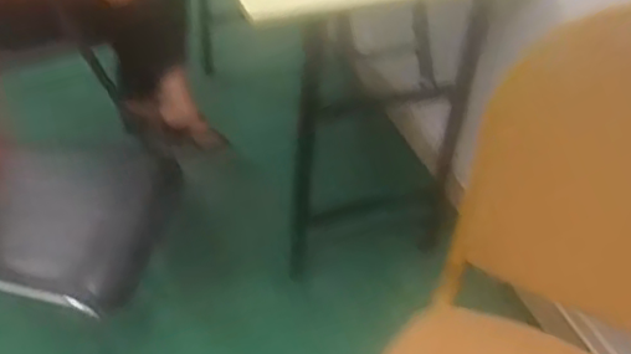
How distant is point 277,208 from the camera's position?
67.01 inches

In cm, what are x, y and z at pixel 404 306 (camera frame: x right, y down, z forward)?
(18.4, 27.5, 164.0)

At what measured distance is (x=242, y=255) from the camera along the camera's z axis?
1708 millimetres

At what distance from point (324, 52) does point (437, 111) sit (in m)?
0.446

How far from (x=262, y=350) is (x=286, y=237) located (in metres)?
0.258

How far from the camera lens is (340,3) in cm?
136.6

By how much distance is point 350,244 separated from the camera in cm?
166.6

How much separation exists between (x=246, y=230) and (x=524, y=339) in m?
0.674

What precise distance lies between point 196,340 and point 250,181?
376 millimetres

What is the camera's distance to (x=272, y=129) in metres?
2.324

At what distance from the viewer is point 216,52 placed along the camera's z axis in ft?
7.501

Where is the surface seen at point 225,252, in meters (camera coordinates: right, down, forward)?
(-0.206, 0.172, 1.711)

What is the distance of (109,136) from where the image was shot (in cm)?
189.2

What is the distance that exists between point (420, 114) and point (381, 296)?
1.583 feet

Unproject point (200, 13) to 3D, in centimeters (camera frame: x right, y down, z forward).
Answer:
(-33.7, -47.4, 220.3)

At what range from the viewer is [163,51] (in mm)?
1843

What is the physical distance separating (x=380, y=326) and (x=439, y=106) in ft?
1.776

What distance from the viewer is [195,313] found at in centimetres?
169.5
